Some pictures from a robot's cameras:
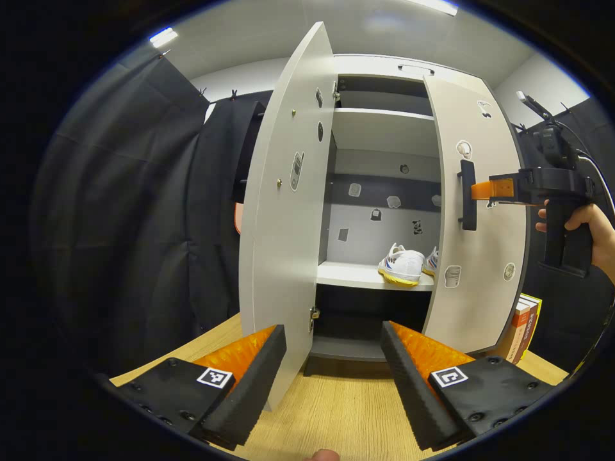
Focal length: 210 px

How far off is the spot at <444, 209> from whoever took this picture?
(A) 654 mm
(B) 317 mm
(B)
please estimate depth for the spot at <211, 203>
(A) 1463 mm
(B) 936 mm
(B)
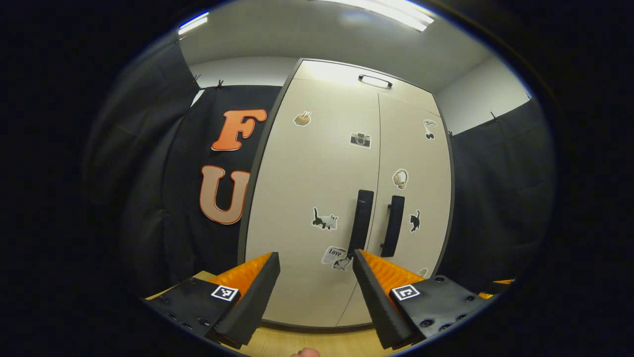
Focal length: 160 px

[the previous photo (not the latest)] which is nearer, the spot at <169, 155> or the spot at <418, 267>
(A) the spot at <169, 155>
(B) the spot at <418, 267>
(B)
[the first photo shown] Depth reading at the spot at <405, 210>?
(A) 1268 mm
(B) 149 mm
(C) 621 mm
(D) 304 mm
(C)
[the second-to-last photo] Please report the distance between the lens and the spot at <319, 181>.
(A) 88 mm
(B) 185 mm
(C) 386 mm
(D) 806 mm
(C)
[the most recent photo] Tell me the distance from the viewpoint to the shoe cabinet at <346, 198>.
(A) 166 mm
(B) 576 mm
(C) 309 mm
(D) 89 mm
(C)
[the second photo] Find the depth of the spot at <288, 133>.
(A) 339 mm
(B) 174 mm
(A)
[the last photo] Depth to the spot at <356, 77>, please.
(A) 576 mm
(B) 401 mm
(B)
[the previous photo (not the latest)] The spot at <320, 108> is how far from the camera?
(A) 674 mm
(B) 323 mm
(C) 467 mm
(B)
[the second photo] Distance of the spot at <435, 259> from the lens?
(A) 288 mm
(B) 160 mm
(A)
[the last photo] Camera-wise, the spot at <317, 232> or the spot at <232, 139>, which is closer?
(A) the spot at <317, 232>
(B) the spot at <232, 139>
(A)
